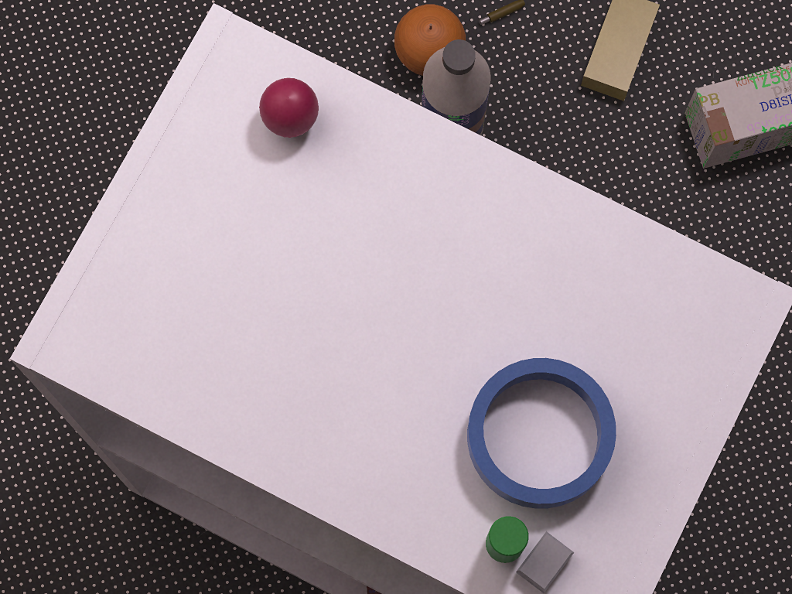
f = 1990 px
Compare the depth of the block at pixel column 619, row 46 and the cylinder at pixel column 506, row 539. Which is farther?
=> The block
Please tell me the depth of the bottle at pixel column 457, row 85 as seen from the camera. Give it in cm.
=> Approx. 186 cm
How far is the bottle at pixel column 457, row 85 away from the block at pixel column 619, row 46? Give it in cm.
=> Approx. 24 cm
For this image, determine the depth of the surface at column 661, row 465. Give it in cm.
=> Approx. 130 cm
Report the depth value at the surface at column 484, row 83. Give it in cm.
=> Approx. 188 cm
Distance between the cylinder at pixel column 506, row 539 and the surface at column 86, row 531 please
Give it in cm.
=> Approx. 78 cm
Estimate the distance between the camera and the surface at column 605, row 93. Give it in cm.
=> Approx. 203 cm
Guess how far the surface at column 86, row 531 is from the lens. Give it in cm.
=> Approx. 192 cm
